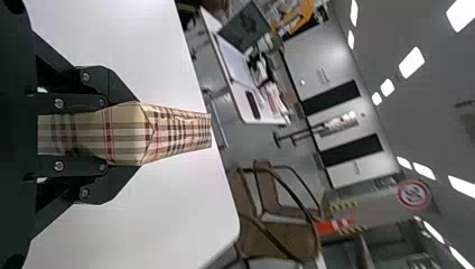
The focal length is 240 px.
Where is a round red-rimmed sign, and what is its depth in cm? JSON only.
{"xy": [415, 195], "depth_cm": 388.2}
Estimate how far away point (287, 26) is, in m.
6.147
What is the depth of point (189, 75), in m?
0.546
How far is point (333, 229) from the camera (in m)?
4.212
